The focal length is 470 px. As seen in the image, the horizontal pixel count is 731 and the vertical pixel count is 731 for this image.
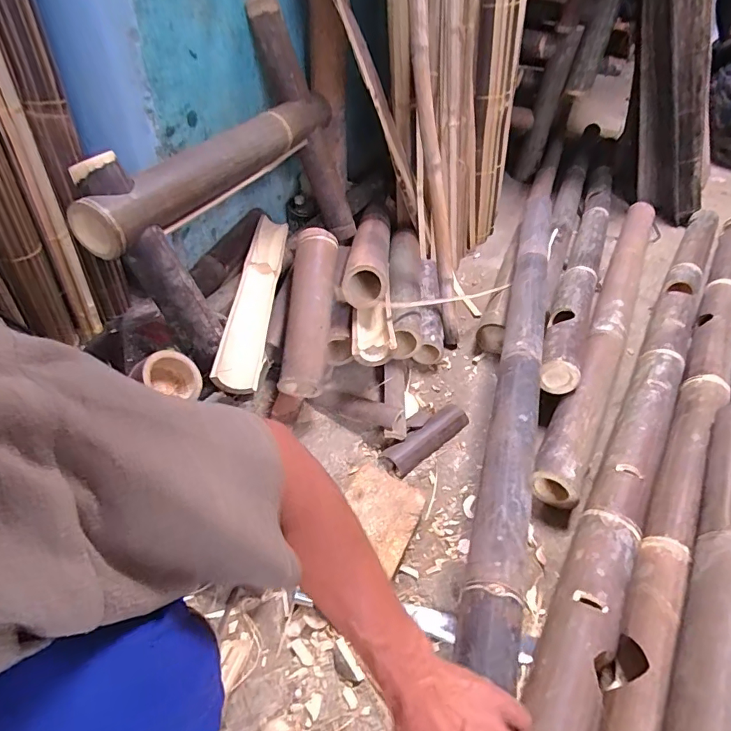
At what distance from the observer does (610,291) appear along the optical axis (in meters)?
1.12

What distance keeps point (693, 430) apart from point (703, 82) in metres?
1.12

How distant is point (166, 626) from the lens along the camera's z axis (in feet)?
0.68

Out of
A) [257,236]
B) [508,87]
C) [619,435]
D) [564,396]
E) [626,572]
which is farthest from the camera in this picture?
[508,87]

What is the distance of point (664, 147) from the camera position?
1.41 meters

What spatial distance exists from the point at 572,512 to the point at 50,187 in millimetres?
1004

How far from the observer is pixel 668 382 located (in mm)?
856

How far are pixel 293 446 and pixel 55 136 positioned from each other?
71.5 centimetres

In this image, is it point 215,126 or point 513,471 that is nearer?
point 513,471

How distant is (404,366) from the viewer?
3.250ft

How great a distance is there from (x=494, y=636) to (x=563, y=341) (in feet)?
1.87

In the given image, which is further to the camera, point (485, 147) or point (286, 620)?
point (485, 147)

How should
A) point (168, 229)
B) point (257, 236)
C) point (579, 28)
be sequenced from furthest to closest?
point (579, 28) → point (257, 236) → point (168, 229)

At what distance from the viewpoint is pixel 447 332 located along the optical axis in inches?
40.52

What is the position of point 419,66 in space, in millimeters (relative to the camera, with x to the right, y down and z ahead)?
(103, -570, 888)

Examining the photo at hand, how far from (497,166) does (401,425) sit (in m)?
0.87

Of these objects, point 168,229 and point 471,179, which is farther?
point 471,179

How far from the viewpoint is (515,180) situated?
179.0 centimetres

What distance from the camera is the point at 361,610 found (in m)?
0.39

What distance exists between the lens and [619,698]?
1.683ft

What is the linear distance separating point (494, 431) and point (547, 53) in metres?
1.43

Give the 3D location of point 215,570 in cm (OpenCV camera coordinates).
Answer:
(-8.0, 11.0, 25.1)

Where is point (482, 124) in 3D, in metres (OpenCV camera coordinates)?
(0.295, -0.608, 1.174)
